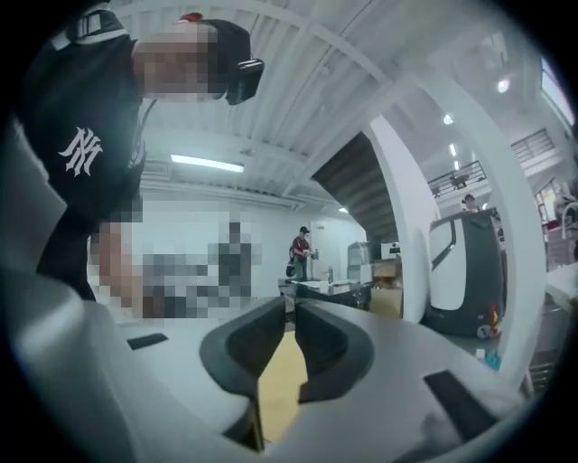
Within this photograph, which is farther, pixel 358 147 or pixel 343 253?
pixel 343 253

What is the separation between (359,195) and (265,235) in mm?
2321

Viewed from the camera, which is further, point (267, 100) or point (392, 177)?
point (267, 100)

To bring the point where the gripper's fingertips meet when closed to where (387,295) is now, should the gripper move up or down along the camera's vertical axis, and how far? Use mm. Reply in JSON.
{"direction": "down", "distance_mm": 568}

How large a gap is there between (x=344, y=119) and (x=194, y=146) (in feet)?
7.497

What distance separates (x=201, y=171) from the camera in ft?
7.913

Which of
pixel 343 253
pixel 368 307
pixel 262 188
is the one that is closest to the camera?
pixel 368 307

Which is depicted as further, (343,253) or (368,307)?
(343,253)

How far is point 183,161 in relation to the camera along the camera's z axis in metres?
1.674

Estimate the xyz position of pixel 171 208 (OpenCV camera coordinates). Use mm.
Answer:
(-2727, -461, 2596)

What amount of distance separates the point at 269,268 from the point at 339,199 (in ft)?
7.411

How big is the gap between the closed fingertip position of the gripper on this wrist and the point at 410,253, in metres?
1.352

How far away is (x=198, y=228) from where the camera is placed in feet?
9.150

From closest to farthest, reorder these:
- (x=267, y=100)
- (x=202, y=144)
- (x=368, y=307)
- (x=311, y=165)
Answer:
(x=368, y=307) → (x=267, y=100) → (x=202, y=144) → (x=311, y=165)

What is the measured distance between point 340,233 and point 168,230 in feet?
15.846

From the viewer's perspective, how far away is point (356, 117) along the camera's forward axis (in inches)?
49.53

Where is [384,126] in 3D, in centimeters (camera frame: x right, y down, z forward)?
(156.2, -167.0, 165.8)

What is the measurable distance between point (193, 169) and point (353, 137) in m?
2.939

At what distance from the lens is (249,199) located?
3.152m

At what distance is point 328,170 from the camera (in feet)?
7.785

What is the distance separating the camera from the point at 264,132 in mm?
1770

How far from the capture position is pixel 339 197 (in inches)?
108.87

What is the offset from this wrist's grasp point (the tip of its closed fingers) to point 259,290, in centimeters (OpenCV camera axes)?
(-67.4, 141.4, 291.9)

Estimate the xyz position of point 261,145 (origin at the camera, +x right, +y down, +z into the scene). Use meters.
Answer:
(-0.425, -1.300, 1.935)

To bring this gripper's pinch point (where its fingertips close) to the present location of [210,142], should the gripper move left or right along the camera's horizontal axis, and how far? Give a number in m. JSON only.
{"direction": "left", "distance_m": 1.104}

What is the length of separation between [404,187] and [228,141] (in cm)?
236.4

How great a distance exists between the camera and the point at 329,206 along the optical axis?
3.965 m
